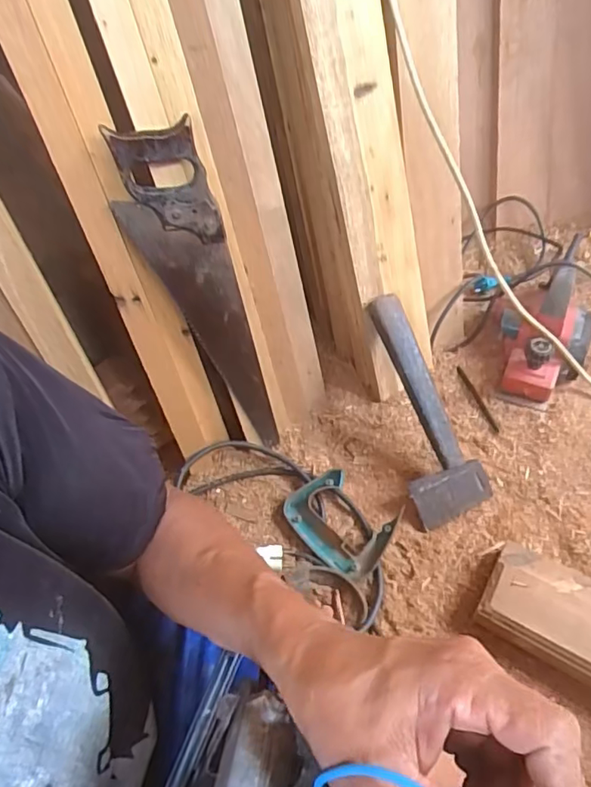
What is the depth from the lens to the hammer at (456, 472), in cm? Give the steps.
Edge pixels: (367, 304), (469, 510)
Physical size parallel to the image plane ≈ 33.4 cm
Apparent size = √((469 − 367)² + (510 − 304)²) = 230 px
Focal length ≈ 550 px
Depth = focal length × physical size / apparent size = 550 × 33.4 / 230 = 79.9 cm
